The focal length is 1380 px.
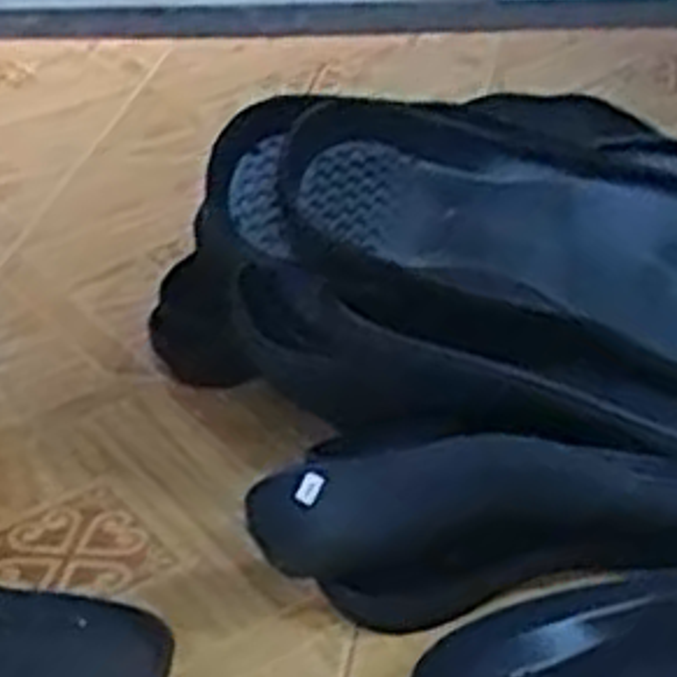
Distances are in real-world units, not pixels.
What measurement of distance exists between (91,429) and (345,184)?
260 millimetres

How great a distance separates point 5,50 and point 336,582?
0.801 metres

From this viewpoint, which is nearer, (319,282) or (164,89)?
(319,282)

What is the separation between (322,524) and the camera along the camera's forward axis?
1.848ft

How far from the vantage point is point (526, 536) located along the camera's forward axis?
22.41 inches

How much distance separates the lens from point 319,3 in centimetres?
133.5

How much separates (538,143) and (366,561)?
199mm

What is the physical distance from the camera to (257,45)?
1.232 m

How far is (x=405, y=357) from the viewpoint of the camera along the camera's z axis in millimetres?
576

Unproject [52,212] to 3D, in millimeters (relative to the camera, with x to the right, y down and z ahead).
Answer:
(-205, -90, 1000)

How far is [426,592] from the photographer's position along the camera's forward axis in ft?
1.898

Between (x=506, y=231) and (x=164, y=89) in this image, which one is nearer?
(x=506, y=231)

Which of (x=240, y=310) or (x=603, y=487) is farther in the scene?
(x=240, y=310)

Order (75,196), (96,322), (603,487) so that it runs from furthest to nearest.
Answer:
(75,196), (96,322), (603,487)

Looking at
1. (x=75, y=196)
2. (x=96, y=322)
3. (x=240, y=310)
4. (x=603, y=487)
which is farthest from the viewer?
(x=75, y=196)

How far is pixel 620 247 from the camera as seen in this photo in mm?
590

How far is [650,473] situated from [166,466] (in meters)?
0.281

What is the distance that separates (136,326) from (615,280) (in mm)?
354

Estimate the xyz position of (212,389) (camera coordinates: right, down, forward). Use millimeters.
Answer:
(-71, 29, 781)

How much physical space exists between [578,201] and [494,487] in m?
0.131

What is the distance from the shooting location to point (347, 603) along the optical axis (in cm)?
59.3

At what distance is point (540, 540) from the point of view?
1.875 feet

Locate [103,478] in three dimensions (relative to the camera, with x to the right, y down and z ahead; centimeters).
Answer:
(-12.2, 7.3, 72.5)
